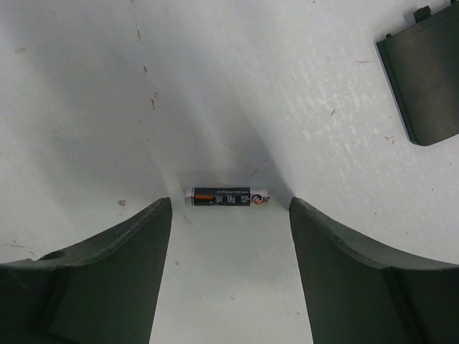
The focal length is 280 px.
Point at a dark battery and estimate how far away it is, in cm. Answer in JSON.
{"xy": [196, 196], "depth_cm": 14.4}
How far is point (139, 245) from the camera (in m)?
0.10
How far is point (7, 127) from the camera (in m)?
0.14
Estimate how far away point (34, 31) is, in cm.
12.8
